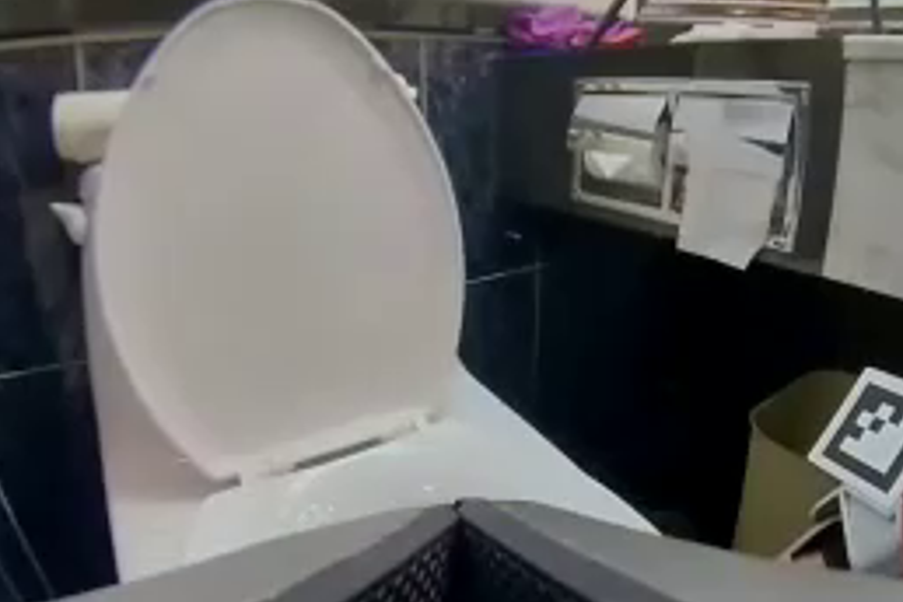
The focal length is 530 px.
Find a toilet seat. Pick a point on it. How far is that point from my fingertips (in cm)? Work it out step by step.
Where the fingertips would meet: at (488, 483), depth ≈ 11.0 cm
Toilet seat: at (274, 222), depth ≈ 48.1 cm
Ahead = object depth - fingertip depth = 48.1 - 11.0 = 37.1 cm
Right of the fingertips ≈ -17.4 cm
Down from the fingertips ≈ -7.0 cm
Distance = sqrt(ahead^2 + right^2 + down^2) = sqrt(37.1^2 + (-17.4)^2 + (-7.0)^2) = 41.6 cm
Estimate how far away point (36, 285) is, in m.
0.56
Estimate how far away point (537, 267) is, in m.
0.96
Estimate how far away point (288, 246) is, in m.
0.49
